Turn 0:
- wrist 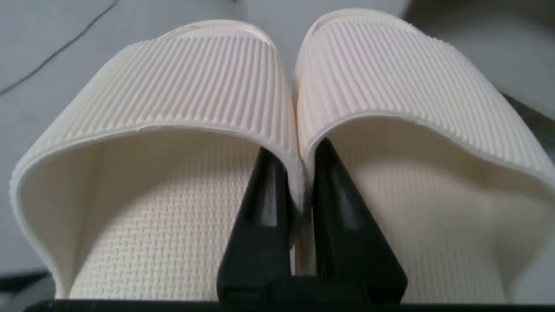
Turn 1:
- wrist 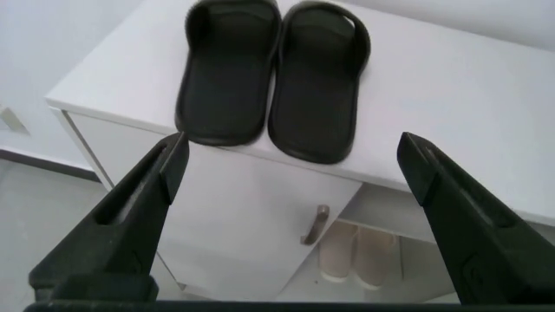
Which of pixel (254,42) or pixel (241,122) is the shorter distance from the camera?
pixel (241,122)

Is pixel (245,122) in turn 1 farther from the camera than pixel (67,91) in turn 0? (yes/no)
No

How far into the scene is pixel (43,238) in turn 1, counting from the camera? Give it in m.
0.936

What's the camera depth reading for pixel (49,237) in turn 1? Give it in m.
0.942

